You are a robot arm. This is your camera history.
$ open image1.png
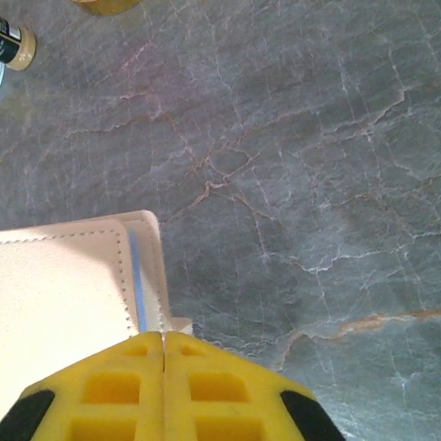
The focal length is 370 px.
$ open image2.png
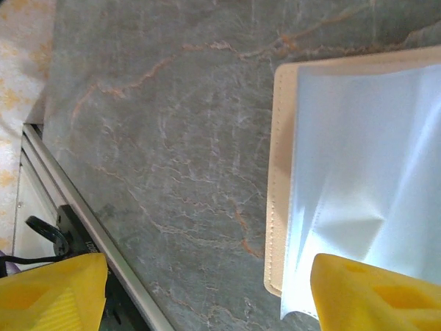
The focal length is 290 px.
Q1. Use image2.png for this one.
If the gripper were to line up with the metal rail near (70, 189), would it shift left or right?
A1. left

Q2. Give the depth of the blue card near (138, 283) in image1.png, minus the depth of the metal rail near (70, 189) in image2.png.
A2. -22.4 cm

